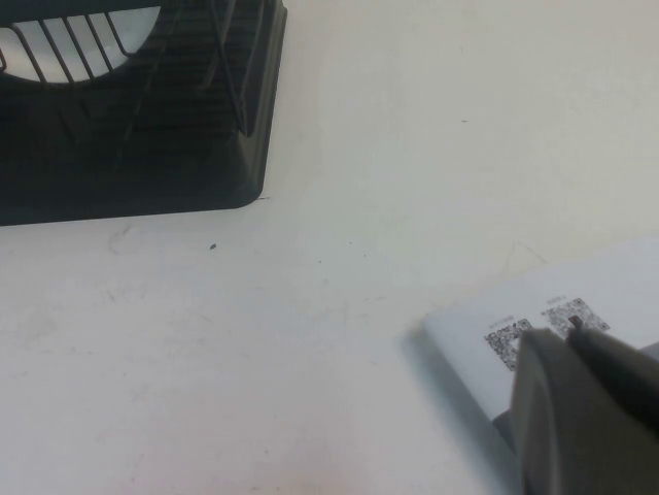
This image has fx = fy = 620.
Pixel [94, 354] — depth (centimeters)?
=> 29.4cm.
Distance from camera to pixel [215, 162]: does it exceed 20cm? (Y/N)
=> Y.
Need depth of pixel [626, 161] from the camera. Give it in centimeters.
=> 35.7cm.
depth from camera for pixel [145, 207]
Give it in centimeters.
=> 36.7cm.
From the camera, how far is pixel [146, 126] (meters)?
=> 0.373m.
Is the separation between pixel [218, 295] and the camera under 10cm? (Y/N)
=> N.
